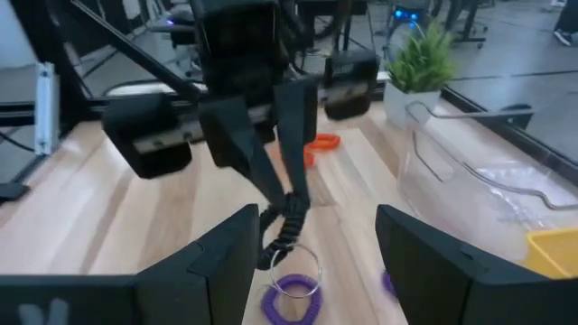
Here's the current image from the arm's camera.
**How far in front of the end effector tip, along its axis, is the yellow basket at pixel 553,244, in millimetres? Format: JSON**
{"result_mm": 108}

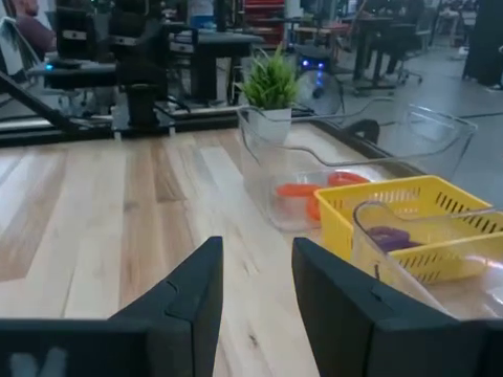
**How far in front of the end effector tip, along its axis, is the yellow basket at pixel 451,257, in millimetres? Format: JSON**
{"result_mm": 151}

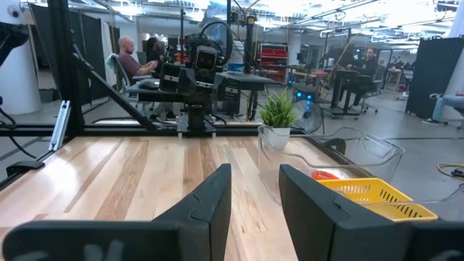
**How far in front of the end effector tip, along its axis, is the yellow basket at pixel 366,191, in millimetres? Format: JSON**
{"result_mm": 254}

